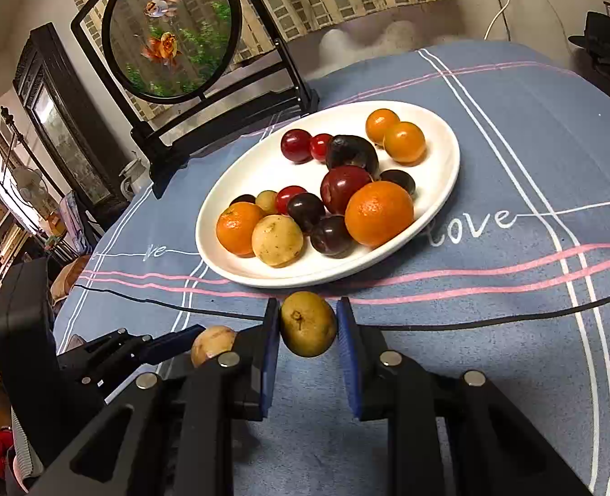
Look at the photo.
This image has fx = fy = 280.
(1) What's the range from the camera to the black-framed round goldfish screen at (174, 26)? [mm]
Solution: Around 316 mm.
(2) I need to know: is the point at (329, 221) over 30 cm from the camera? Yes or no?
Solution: no
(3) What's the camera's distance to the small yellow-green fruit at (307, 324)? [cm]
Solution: Depth: 11 cm.
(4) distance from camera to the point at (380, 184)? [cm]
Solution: About 16 cm.
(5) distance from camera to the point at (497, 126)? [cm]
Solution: Approximately 20 cm.
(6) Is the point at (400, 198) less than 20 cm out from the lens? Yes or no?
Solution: yes
